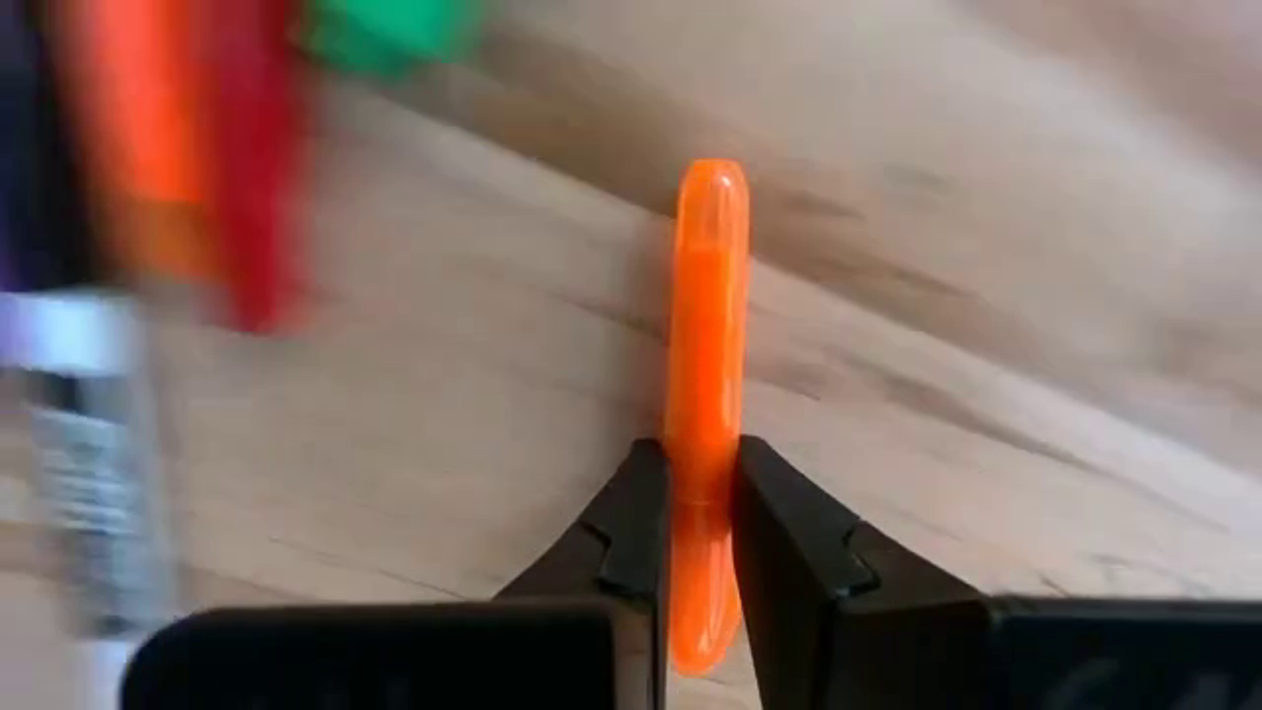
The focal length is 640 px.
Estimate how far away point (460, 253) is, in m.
0.10
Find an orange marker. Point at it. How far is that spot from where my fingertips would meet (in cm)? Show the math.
Where the fingertips would meet: at (704, 463), depth: about 10.9 cm
Orange marker: at (712, 227), depth: about 9.2 cm
Forward = object depth - fingertip depth = 9.2 - 10.9 = -1.7 cm
Right of the fingertips: about 0.0 cm
Down from the fingertips: about -3.7 cm
Total distance = sqrt(forward^2 + right^2 + down^2) = sqrt((-1.7)^2 + 0.0^2 + (-3.7)^2) = 4.1 cm
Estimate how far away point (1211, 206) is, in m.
0.11
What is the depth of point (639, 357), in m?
0.11
